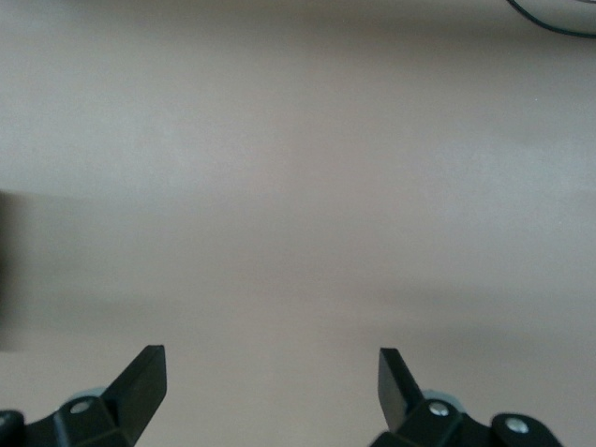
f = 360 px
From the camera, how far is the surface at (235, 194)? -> about 0.568 metres
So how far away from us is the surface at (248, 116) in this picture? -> about 0.561 metres
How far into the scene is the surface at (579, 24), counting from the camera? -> about 0.542 metres
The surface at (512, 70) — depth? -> about 0.550 metres
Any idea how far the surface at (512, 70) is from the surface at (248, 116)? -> about 0.411 metres
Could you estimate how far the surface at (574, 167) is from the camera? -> about 0.553 metres
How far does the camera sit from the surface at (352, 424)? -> about 0.575 metres
